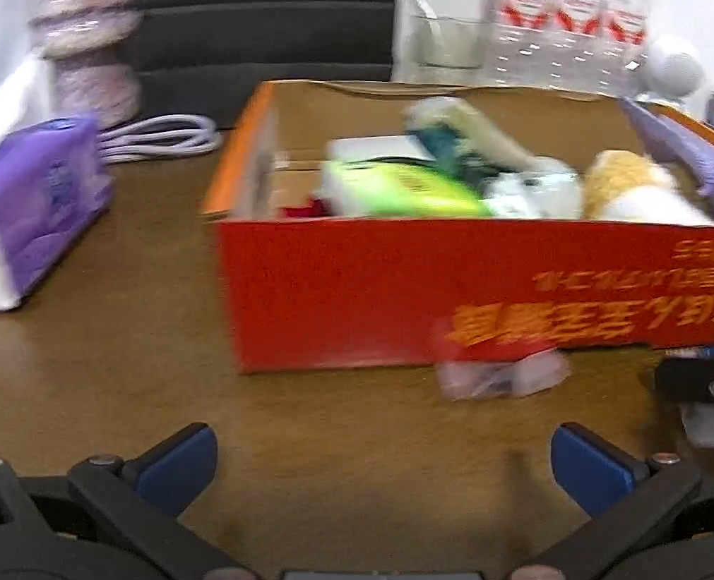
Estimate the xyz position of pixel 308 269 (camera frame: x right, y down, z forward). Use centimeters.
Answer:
(-1.7, -0.7, 18.5)

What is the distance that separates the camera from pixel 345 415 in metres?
0.198

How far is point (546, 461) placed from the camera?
17.8 centimetres

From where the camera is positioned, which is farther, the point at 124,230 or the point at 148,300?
the point at 124,230

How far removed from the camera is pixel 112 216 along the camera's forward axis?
0.339 metres

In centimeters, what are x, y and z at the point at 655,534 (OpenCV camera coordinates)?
(4.7, 3.9, 6.8)

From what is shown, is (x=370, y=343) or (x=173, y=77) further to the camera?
(x=173, y=77)

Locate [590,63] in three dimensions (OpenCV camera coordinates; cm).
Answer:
(26.5, -26.3, 52.5)

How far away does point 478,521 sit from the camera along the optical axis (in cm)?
15.9

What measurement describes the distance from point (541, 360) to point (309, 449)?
0.334 feet

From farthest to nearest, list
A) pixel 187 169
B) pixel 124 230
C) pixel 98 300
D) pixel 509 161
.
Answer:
pixel 187 169 → pixel 124 230 → pixel 98 300 → pixel 509 161

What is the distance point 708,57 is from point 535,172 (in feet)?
1.817

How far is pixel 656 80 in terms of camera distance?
521 millimetres

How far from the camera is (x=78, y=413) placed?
19.3 centimetres

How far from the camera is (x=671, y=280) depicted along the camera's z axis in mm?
198

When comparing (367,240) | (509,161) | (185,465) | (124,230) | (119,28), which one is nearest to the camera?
(185,465)

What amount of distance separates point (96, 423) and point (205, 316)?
0.078 m

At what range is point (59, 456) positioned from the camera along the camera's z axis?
17.4 centimetres

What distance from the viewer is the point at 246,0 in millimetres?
440

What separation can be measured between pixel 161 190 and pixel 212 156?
7.3cm

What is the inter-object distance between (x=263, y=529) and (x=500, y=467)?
8.5 centimetres

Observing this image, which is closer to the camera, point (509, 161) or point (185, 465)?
point (185, 465)

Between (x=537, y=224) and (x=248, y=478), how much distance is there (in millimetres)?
135
